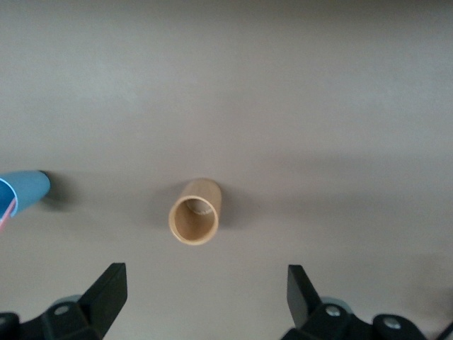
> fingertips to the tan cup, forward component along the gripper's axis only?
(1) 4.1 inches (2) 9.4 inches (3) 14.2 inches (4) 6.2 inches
3
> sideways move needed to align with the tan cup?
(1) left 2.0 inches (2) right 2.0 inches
1
